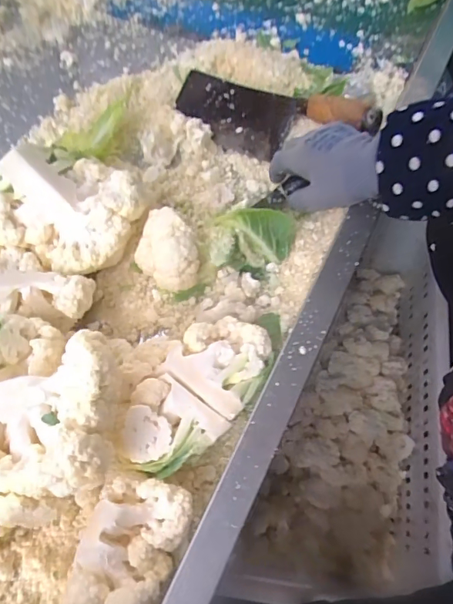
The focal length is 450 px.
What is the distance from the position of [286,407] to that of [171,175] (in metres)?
0.327

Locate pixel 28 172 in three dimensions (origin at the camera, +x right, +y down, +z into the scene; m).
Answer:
(-0.186, -0.121, 0.453)

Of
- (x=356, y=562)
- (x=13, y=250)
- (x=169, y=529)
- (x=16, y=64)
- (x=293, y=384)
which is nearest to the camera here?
(x=169, y=529)

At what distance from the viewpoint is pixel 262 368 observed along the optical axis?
0.374m

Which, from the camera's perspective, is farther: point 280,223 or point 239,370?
point 280,223

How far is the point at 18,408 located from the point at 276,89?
0.468 m

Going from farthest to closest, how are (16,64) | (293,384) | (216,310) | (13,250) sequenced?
1. (16,64)
2. (13,250)
3. (216,310)
4. (293,384)

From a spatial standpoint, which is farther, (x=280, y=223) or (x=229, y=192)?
(x=229, y=192)

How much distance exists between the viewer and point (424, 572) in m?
0.456

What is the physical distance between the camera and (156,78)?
64.5cm

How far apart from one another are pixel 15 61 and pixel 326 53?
17.36 inches

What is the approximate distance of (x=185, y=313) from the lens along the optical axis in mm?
467

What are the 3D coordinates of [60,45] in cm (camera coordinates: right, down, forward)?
(-24.4, -37.9, 71.7)

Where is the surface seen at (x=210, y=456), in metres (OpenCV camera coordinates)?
(-0.013, 0.136, 0.388)

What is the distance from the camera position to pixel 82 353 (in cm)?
31.0

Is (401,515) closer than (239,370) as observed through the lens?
No

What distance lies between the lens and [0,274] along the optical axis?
1.504 ft

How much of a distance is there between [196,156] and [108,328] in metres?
0.240

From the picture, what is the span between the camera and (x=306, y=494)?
1.929 ft

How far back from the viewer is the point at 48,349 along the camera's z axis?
1.274ft

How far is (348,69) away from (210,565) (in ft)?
1.975

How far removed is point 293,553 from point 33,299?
434mm

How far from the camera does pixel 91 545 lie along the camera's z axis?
300 millimetres
